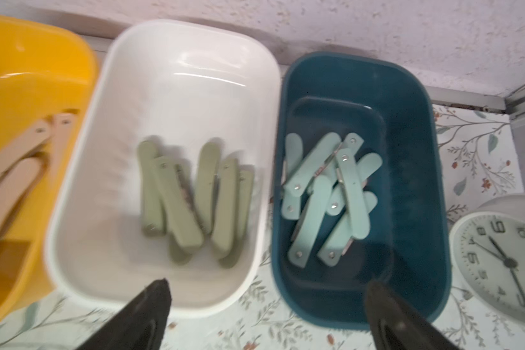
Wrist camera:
Prompt: Determine whether the white alarm clock at x=514, y=260 is within 7.1 inches of the end-effector fingertips.
A. Yes B. No
Response: B.

